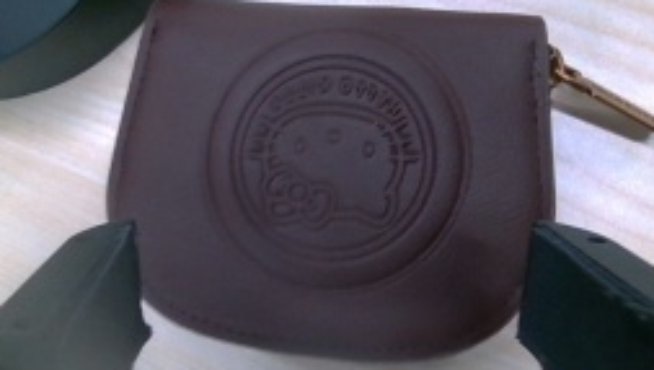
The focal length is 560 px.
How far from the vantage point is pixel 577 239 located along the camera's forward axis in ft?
0.296

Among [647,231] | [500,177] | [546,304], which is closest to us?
[546,304]

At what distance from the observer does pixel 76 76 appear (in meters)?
0.170

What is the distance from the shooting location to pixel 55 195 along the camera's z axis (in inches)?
6.67

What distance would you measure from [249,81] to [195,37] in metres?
0.019

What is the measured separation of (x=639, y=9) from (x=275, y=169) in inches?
4.13

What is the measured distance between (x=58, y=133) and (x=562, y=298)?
14.9 cm

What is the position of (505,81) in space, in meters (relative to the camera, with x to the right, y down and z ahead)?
(0.040, -0.023, 0.133)

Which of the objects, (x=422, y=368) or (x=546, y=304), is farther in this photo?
(x=422, y=368)

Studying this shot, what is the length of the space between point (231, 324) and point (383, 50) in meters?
0.075

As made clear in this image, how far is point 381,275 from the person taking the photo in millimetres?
134

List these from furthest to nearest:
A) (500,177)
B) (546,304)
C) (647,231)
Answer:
(647,231)
(500,177)
(546,304)

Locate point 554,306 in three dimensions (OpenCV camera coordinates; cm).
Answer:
(3.6, 1.9, 9.1)

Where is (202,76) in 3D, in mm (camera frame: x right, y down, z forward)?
(-31, -27, 138)

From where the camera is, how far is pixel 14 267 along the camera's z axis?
170mm

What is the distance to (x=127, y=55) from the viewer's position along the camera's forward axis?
0.554 feet

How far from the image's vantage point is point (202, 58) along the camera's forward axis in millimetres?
139

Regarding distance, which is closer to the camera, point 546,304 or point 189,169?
point 546,304

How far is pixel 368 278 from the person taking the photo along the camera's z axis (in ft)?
0.439

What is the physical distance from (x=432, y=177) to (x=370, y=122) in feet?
0.063

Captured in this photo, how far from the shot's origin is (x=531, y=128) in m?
0.132

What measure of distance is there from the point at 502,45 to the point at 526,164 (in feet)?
0.091

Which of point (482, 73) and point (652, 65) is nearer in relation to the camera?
point (482, 73)
